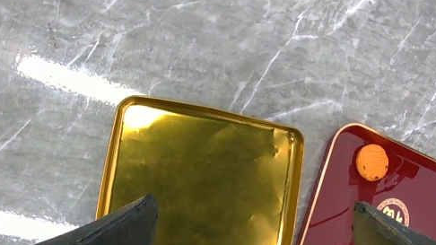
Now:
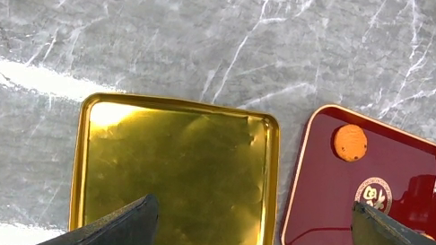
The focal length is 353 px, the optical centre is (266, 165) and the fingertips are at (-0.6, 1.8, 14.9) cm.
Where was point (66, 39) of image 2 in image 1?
[109, 42]
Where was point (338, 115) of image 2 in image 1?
[362, 134]
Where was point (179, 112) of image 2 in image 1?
[208, 119]
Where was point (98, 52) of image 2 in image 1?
[137, 57]
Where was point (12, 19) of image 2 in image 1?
[60, 20]
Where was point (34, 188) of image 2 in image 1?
[65, 183]
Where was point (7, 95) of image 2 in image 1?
[49, 92]
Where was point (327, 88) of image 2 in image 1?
[353, 107]
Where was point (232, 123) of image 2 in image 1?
[258, 134]
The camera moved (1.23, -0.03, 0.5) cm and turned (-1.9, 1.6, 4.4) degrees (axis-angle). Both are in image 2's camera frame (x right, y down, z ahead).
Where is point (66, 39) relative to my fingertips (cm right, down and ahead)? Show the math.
Match in image 1: (109, 42)
Lens distortion: small
With the camera's turn undone = (109, 42) rotated by (1.9, -1.6, -4.4) degrees = (85, 40)
Shift in x = 85 - 66 = 19 px
Pixels from centre = 85 - 266 = -181 px
Depth = (focal length · move right - pixels from centre · move ahead) / shift = (353 · 1.23 - (-181) · 0.5) / 19 = (434.19 - (-90.5)) / 19 = 524.69 / 19 = 27.6 cm
Right of the camera ≈ -15.9 cm
Down from the camera ≈ -10.0 cm
Offset = (right, down, depth) - fingertips = (-15.9, -10.0, 27.6) - (-0.6, 1.8, 14.9) = (-15.3, -11.8, 12.7) cm
Between the fingers? no
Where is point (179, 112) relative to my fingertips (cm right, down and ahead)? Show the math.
Match in image 1: (208, 119)
Lens distortion: small
With the camera's turn undone = (208, 119) rotated by (1.9, -1.6, -4.4) degrees = (194, 112)
Shift in x = 194 - 179 = 15 px
Pixels from centre = 194 - 266 = -72 px
Depth = (focal length · move right - pixels from centre · move ahead) / shift = (353 · 1.23 - (-72) · 0.5) / 15 = (434.19 - (-36)) / 15 = 470.19 / 15 = 31.3 cm
Right of the camera = (x - centre x) · depth / focal length = (179 - 266) · 31.3 / 353 = -7.7 cm
Down from the camera = (y - centre y) · depth / focal length = (112 - 165) · 31.3 / 353 = -4.7 cm
Offset = (right, down, depth) - fingertips = (-7.7, -4.7, 31.3) - (-0.6, 1.8, 14.9) = (-7.1, -6.5, 16.4) cm
Between the fingers? no
